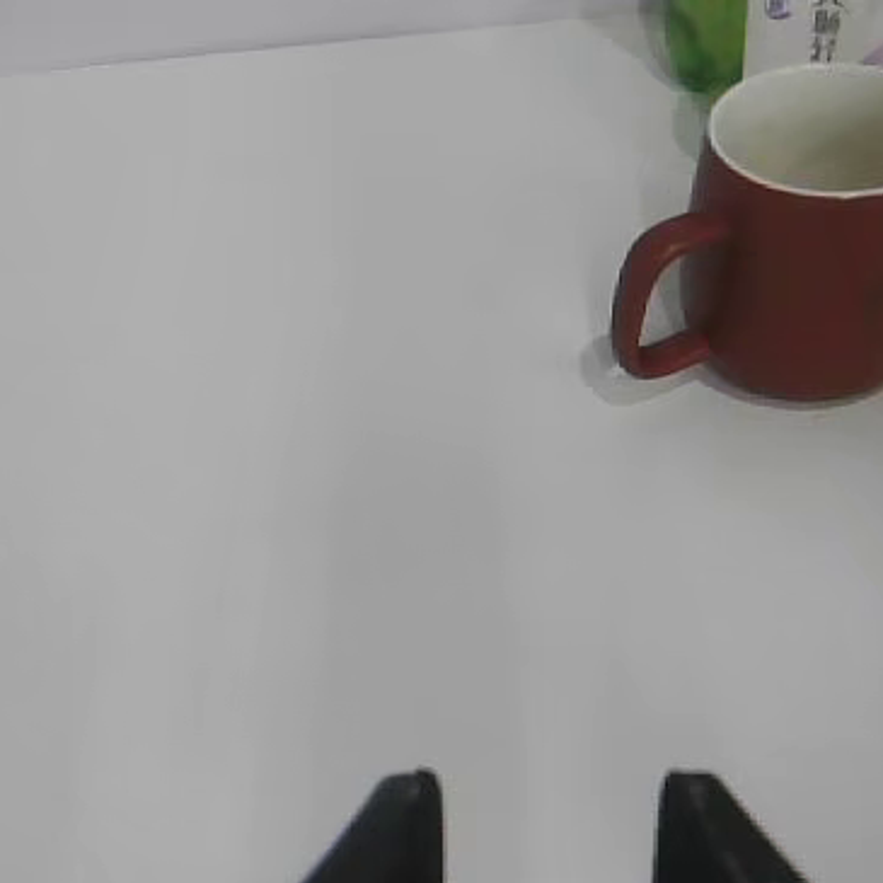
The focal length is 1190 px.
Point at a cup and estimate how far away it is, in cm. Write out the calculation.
Position in the image: (814, 240)
Edges: (765, 396), (818, 66)
Span in pixels = √((818 - 765)² + (396 - 66)²) = 334 px
Real span ≈ 10.7 cm
Depth = focal length · real span / span in pixels = 1190 · 10.7 / 334 = 38.1 cm
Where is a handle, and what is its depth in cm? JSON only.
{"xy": [673, 240], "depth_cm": 36.0}
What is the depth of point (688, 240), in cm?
36.1
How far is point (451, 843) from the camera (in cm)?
30.3
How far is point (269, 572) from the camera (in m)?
0.370
